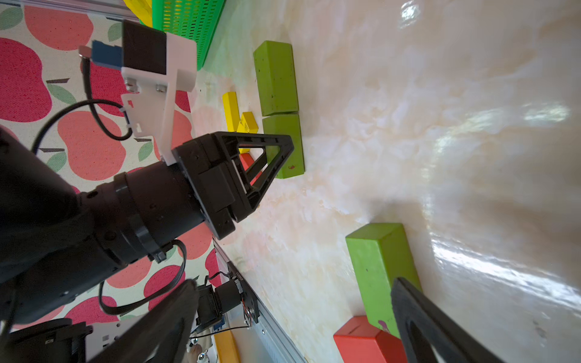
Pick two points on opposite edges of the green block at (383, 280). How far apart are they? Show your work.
Physical size ≈ 4.1 cm
Opposite edges: (359, 287), (416, 271)
Size in pixels = √((416 - 359)² + (287 - 271)²) = 59 px
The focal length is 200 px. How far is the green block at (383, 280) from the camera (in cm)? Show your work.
Depth = focal length × physical size / size in pixels = 200 × 4.1 / 59 = 13.9 cm
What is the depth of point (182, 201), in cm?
13.6
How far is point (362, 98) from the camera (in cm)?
15.2
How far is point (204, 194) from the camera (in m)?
0.132
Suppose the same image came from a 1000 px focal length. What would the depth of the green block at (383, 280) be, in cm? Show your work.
Depth = focal length × physical size / size in pixels = 1000 × 4.1 / 59 = 69.5 cm
